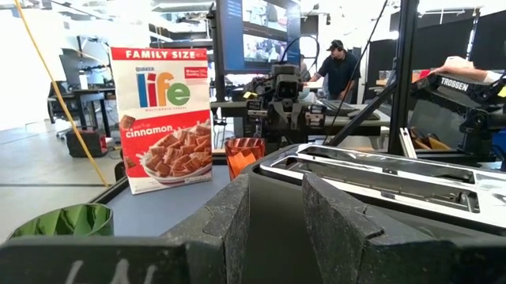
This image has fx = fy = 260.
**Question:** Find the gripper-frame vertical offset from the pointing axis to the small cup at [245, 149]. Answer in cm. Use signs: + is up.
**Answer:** -13.6

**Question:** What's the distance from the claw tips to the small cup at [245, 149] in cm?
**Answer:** 42.5

